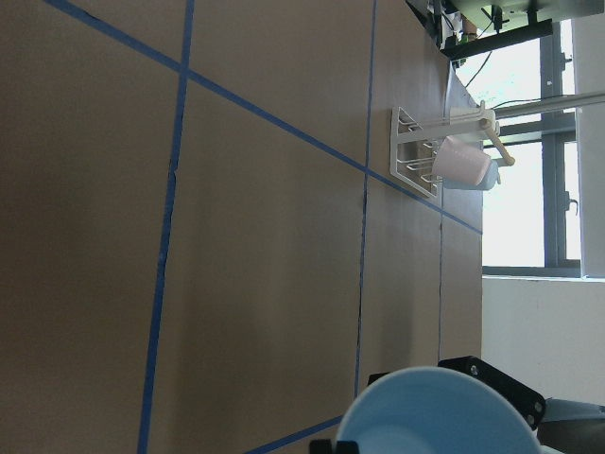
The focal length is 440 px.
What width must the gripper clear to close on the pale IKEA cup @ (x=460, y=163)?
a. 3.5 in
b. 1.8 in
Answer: a
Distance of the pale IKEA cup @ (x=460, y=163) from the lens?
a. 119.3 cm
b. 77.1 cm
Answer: b
